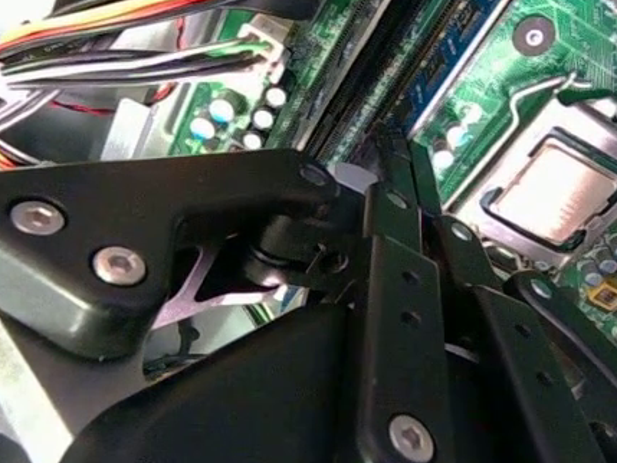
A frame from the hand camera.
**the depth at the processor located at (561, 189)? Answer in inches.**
7.0

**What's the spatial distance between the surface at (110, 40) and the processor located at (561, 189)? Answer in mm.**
140

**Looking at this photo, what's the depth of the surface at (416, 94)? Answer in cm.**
17.0

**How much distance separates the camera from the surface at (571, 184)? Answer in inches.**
7.0

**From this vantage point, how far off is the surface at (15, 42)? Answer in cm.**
12.6

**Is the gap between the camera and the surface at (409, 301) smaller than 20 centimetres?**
Yes

